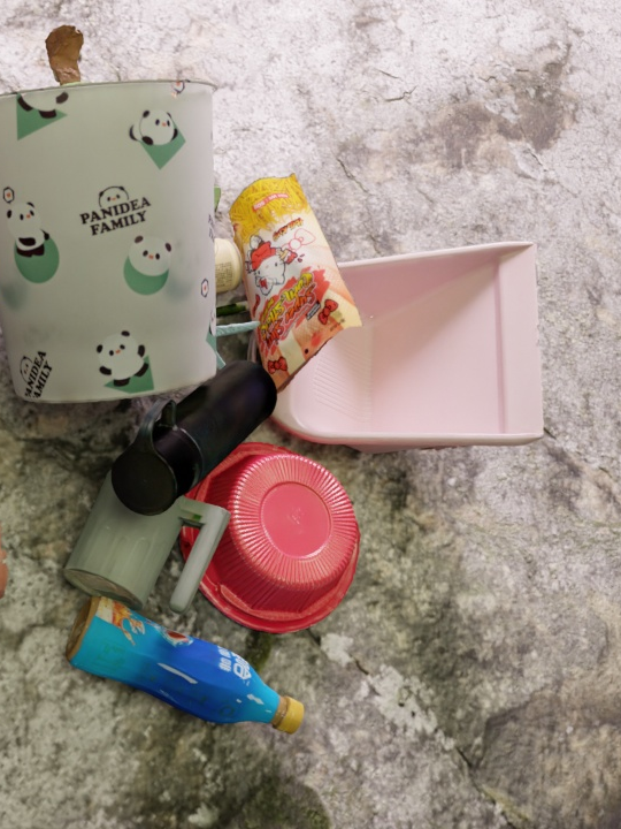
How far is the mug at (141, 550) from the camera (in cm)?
93.8
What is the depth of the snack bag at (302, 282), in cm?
107.0
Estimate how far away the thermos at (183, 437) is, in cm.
94.9
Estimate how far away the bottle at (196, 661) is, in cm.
93.2
